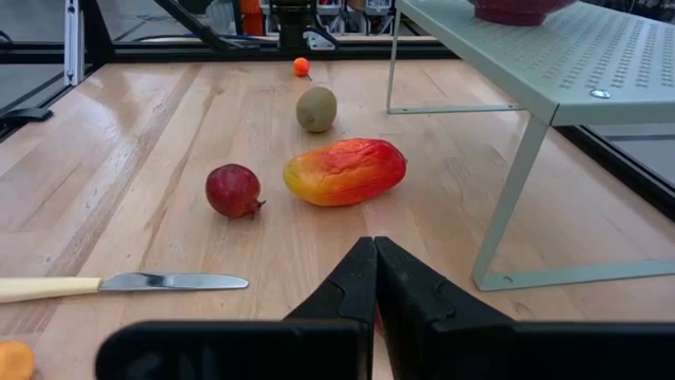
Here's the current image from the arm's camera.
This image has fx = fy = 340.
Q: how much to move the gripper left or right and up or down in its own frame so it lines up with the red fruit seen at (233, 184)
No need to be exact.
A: left by 105mm and down by 45mm
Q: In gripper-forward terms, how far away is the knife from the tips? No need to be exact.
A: 107mm
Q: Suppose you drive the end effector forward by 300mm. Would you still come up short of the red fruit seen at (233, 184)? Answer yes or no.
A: no
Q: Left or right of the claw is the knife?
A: left
